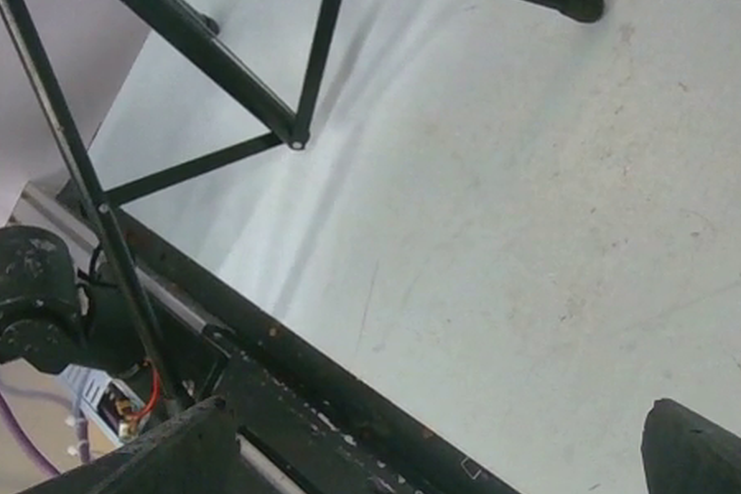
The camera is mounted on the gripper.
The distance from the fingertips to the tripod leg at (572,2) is 36.7cm.
